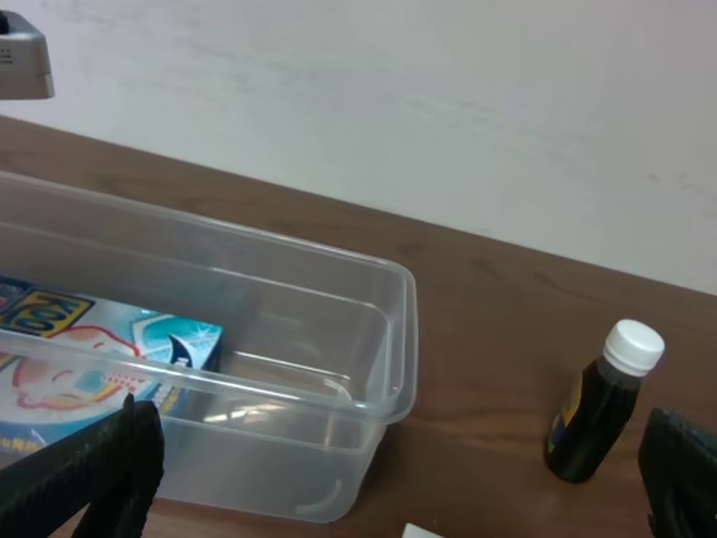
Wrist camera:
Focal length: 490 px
Lateral shift needed to align the end effector with the dark bottle at pixel (592, 417)?
[A] left: 4.6 in
[B] right: 4.6 in
Answer: [B]
Relative to the hand, does the white cap at pixel (635, 342) fall on the left or right?
[A] left
[B] right
Answer: [B]
How far past the fingertips, in the pointing direction, is the white cap at pixel (635, 342)?
[A] 3.0 in
[B] 13.8 in
[C] 6.5 in
[D] 1.4 in
Answer: [C]
How much reach is still needed along the approach axis to get level with the dark bottle at pixel (592, 417)?
[A] 6.3 in
[B] 11.6 in
[C] 21.4 in
[D] 39.4 in
Answer: [A]
